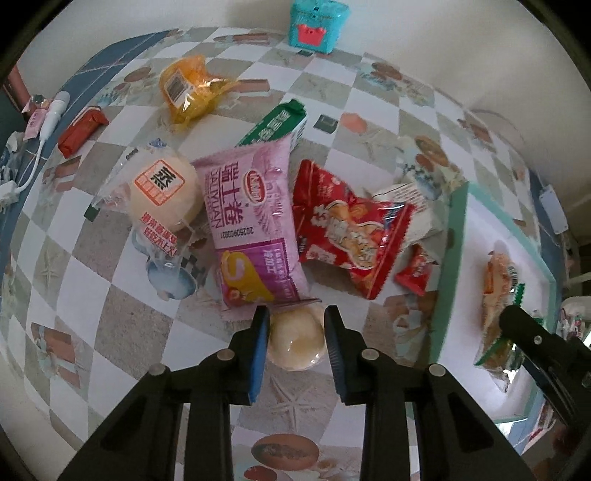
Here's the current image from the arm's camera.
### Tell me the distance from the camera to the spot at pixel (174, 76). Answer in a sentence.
From the lens, the spot at pixel (174, 76) is about 0.146 metres away.

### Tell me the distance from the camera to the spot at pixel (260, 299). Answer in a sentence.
From the lens, the spot at pixel (260, 299) is about 0.121 metres away.

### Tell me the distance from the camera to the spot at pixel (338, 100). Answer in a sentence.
From the lens, the spot at pixel (338, 100) is about 0.212 metres away.

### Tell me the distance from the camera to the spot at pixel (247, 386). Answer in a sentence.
From the lens, the spot at pixel (247, 386) is about 0.066 metres away.

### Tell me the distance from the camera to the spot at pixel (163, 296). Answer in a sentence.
From the lens, the spot at pixel (163, 296) is about 0.144 metres away.

